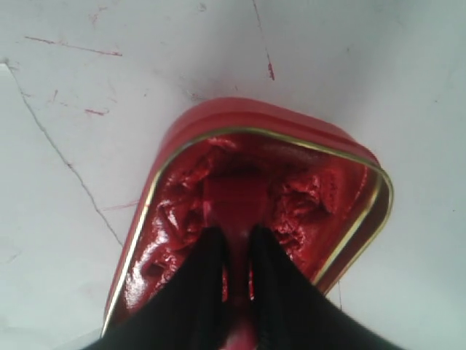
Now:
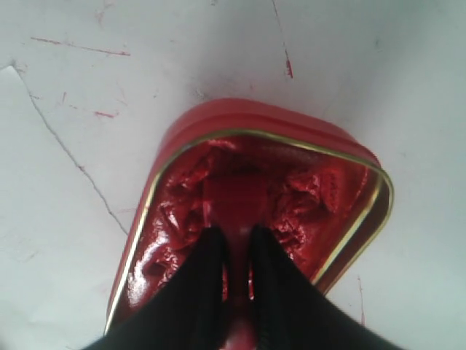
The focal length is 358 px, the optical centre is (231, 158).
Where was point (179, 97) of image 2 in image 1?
[168, 96]
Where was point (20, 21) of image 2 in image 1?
[14, 20]
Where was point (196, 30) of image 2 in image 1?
[185, 34]
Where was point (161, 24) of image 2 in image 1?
[152, 27]
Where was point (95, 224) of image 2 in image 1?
[81, 223]
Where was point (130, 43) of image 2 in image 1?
[122, 44]
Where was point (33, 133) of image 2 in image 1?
[22, 130]
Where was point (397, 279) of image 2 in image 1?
[371, 273]
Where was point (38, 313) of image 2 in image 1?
[18, 317]
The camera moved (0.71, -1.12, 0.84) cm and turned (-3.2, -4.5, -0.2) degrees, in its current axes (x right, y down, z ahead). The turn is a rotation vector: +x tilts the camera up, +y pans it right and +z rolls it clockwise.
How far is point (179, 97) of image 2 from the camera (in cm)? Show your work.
Match in image 1: (168, 96)
Lens distortion: small
Corrected for the turn = (168, 96) rotated by (3.2, 4.5, 0.2) degrees = (196, 76)
Shift in y = 76 − 97 = -21 px
Pixels from centre = 76 − 158 = -82 px
Depth = (focal length × move down − pixels from centre × move ahead) ÷ shift = (358 × (-1.12) − (-82) × 0.84) ÷ (-21) = (-400.96 − (-68.88)) ÷ (-21) = -332.08 ÷ (-21) = 15.8 cm
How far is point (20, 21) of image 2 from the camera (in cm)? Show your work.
Match in image 1: (14, 20)
Lens distortion: small
Corrected for the turn = (14, 20) rotated by (3.2, 4.5, 0.2) degrees = (47, 2)
Shift in x = 47 − 20 = 27 px
Pixels from centre = 47 − 231 = -184 px
Depth = (focal length × move right − pixels from centre × move ahead) ÷ shift = (358 × 0.71 − (-184) × 0.84) ÷ 27 = (254.18 − (-154.56)) ÷ 27 = 408.74 ÷ 27 = 15.1 cm
